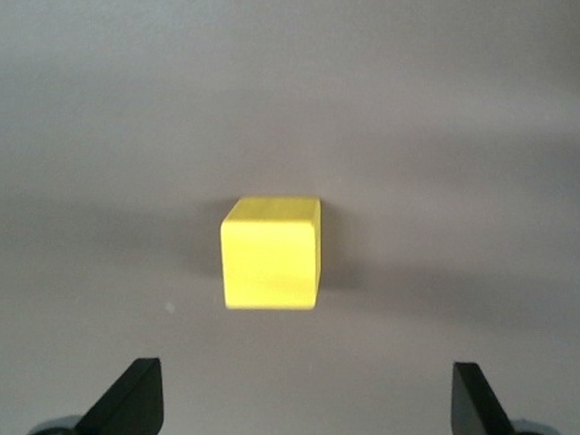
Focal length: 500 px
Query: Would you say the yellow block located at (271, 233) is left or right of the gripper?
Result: left
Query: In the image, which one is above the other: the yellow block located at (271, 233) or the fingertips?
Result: the yellow block located at (271, 233)
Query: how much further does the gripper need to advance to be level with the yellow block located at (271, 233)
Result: 0.097m
